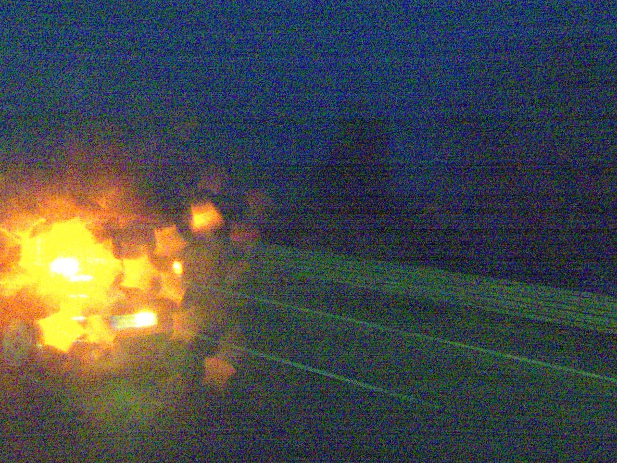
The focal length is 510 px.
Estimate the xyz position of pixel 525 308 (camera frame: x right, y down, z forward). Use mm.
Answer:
(4770, 1618, 11294)

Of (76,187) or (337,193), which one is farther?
(76,187)

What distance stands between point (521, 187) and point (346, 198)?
30.7 ft

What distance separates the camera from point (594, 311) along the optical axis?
10.6 metres

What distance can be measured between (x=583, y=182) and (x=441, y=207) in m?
7.66

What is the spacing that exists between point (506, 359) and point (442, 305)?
4061 mm

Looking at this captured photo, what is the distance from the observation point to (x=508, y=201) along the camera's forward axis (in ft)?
67.7

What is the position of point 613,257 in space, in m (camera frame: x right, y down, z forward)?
(16.70, 1.34, 28.01)

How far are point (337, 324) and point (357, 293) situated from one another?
165 inches

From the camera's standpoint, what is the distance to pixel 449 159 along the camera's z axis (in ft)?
82.3

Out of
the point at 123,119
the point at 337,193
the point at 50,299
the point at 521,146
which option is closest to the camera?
the point at 50,299

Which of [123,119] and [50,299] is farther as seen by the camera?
[123,119]

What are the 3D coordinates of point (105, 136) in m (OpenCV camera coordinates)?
(-12.77, -5.77, 32.46)

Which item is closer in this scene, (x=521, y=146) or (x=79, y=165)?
(x=521, y=146)

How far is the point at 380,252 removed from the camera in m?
22.8

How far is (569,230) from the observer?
85.0ft

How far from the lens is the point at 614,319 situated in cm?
1040

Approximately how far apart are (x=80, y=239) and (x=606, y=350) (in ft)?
33.8

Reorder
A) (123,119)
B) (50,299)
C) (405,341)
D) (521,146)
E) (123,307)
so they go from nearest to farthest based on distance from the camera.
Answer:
(123,307) < (50,299) < (405,341) < (521,146) < (123,119)

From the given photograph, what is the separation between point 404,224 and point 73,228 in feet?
81.4

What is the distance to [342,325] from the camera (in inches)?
385

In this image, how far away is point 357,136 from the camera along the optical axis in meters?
27.5

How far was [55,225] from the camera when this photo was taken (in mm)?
4443
